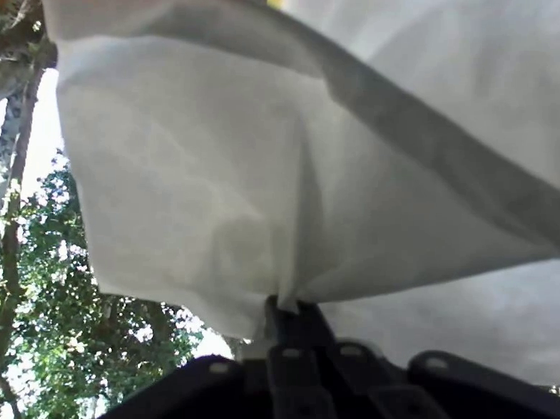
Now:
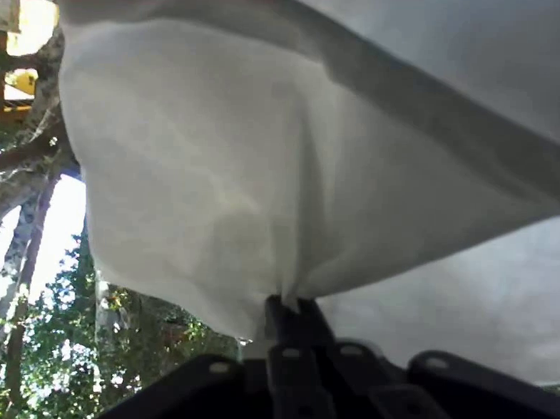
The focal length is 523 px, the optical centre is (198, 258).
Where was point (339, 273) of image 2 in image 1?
moved
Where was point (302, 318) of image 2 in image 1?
on the gripper
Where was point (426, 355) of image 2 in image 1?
on the gripper
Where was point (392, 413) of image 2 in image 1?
on the gripper
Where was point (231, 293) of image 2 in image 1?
moved
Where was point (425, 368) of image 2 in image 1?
on the gripper
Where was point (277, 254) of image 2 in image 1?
moved
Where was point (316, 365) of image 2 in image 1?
on the gripper
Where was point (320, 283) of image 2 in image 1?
moved
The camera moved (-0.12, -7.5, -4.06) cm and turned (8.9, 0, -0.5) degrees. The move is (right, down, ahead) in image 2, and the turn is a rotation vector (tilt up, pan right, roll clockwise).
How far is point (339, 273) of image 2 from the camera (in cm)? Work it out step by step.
In image 1: it moved, so can't triangulate
Depth ≈ 17.1 cm
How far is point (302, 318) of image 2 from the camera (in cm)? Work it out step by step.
In image 1: it moves with the camera, so can't triangulate
Depth ≈ 14.9 cm
